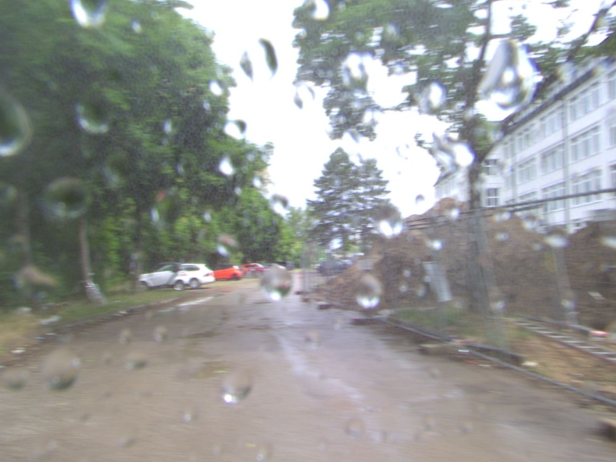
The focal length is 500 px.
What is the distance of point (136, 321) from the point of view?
39.9ft

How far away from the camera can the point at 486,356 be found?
22.4ft

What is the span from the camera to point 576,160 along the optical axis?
4903 cm

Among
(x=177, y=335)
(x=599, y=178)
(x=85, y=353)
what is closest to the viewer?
(x=85, y=353)

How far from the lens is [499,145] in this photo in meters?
9.06

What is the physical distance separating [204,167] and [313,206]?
55.2 m

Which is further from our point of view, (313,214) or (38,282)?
(313,214)

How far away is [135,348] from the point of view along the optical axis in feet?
27.5

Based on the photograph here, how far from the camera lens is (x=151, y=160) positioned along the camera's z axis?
16.0m

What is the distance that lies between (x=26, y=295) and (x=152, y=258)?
929 inches

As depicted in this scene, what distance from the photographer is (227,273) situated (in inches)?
1734

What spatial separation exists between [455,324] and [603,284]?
11.0 ft

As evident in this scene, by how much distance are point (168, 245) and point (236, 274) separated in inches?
488

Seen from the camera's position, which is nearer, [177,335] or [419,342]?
[419,342]

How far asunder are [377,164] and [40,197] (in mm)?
58322

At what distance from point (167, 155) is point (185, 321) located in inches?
236

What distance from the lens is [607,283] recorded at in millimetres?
9519

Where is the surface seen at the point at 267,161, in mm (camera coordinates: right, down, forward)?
(-1843, -3068, 23162)

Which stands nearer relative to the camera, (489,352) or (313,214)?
(489,352)

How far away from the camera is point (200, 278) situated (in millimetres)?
29112

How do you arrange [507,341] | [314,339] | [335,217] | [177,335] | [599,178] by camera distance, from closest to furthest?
[507,341], [314,339], [177,335], [599,178], [335,217]

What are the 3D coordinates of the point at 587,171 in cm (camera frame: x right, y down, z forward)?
(2620, -527, 4657)

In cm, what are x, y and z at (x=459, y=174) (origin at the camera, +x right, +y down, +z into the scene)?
(2310, -821, 7589)
